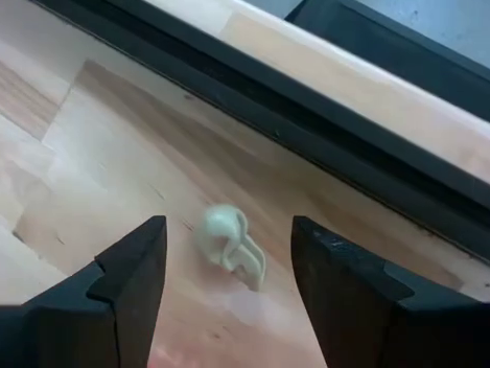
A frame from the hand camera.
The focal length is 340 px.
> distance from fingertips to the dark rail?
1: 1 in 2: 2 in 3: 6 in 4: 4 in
2
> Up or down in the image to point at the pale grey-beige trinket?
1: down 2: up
1
